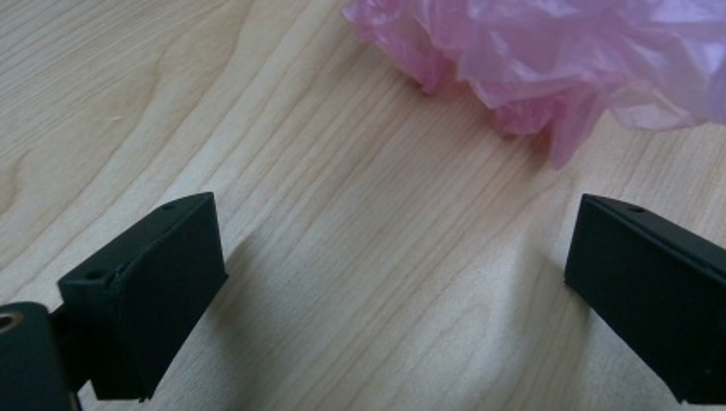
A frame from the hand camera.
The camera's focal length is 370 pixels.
1. which one is more distant the crumpled pink plastic bag located at [547, 52] or the pale wooden table located at [257, 110]
(A) the pale wooden table
(B) the crumpled pink plastic bag
(A)
2. Need to know the nearer one: the spot at [370, 295] or the spot at [338, 93].
(A) the spot at [370, 295]
(B) the spot at [338, 93]
(A)
3. Let me know the depth of the spot at [473, 98].
(A) 384 mm
(B) 121 mm
(C) 261 mm
(D) 178 mm
(B)
4. Let me check the distance from the pale wooden table located at [257, 110] to the crumpled pink plastic bag located at [547, 52].
(A) 83 mm
(B) 49 mm
(A)
5. Which is the more distant of the spot at [321, 209] and the spot at [142, 69]?
(A) the spot at [321, 209]
(B) the spot at [142, 69]
(B)
6. Guess how far the spot at [692, 166] is from the lens.
(A) 47 mm
(B) 111 mm
(C) 72 mm
(D) 169 mm
(B)
